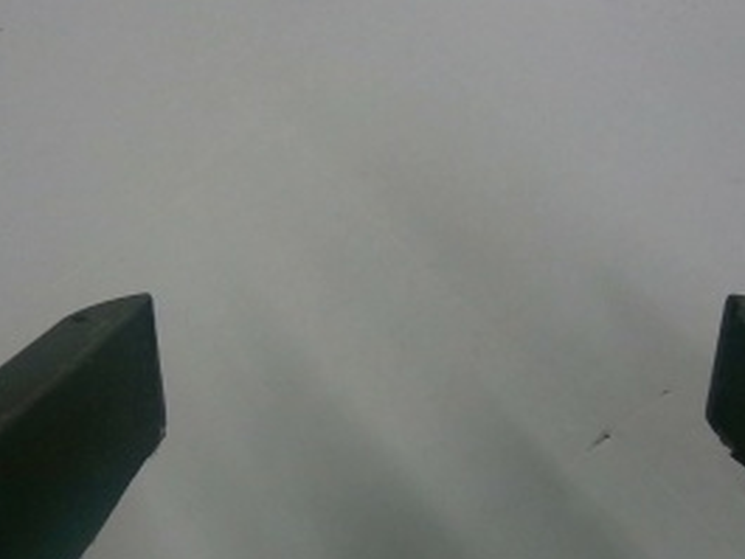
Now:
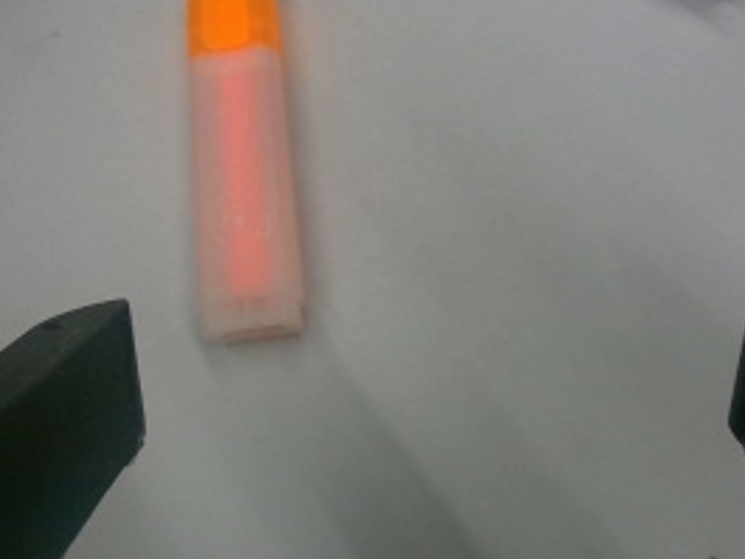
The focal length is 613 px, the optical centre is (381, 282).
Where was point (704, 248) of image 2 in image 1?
[590, 164]
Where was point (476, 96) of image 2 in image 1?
[381, 56]
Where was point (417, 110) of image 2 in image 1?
[328, 70]
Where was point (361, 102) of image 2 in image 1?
[277, 66]
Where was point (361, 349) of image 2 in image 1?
[270, 268]
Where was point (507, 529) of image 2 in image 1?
[407, 418]
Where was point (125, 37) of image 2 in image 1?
[66, 28]
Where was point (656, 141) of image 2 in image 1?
[544, 82]
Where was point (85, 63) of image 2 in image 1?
[28, 49]
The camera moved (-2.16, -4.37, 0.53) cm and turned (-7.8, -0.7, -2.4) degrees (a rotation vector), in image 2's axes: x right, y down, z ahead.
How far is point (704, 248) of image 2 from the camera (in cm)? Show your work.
Same point in image 1: (590, 164)
Lens distortion: small
With the camera's turn undone = (590, 164) rotated by (7.8, 0.7, 2.4) degrees = (613, 83)
Shift in y = 83 - 248 = -165 px
Pixels from centre = 83 - 282 = -199 px
Depth = (focal length * move down - pixels from centre * move ahead) / shift = (613 * (-4.37) - (-199) * 0.53) / (-165) = (-2678.81 - (-105.47)) / (-165) = -2573.34 / (-165) = 15.6 cm
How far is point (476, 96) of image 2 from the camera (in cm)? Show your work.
Same point in image 1: (381, 56)
Lens distortion: small
With the camera's turn undone = (381, 56) rotated by (7.8, 0.7, 2.4) degrees = (401, -44)
Shift in y = -44 - 96 = -140 px
Pixels from centre = -44 - 282 = -326 px
Depth = (focal length * move down - pixels from centre * move ahead) / shift = (613 * (-4.37) - (-326) * 0.53) / (-140) = (-2678.81 - (-172.78)) / (-140) = -2506.03 / (-140) = 17.9 cm
